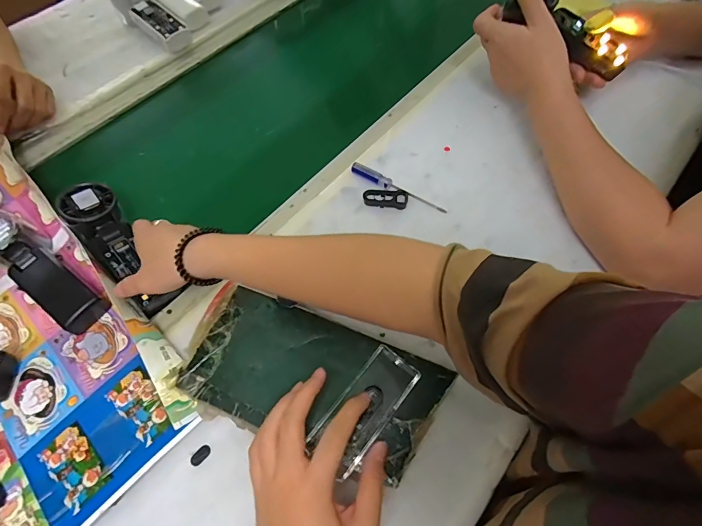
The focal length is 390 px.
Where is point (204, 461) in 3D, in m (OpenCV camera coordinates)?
(-0.124, 0.169, 0.329)

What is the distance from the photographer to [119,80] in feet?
1.932

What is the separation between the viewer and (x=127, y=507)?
309 mm

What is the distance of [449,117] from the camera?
0.533m

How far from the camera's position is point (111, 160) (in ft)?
1.675

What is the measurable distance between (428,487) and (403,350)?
0.363ft

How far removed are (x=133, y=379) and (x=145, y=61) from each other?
0.506 m

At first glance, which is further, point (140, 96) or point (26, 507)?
point (140, 96)

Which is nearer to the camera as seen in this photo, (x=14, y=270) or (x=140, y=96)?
(x=14, y=270)

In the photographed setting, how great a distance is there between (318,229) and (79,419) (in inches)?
11.39

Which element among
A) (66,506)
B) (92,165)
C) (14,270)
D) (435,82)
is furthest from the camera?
(435,82)

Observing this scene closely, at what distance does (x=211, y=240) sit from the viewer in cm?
32.2

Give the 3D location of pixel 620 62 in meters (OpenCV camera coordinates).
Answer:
(0.332, -0.247, 0.477)

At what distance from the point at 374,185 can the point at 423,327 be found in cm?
23.2

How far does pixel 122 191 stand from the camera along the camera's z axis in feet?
1.590

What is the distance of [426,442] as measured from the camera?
0.331 metres

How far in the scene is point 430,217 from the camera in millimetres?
440

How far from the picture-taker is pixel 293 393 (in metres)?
0.300

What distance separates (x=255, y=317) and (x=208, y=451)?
0.392 feet

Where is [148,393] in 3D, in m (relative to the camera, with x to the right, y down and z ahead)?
(-0.185, 0.119, 0.355)

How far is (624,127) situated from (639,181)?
0.294 meters

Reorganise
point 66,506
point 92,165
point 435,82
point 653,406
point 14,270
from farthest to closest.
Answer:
1. point 435,82
2. point 92,165
3. point 14,270
4. point 66,506
5. point 653,406
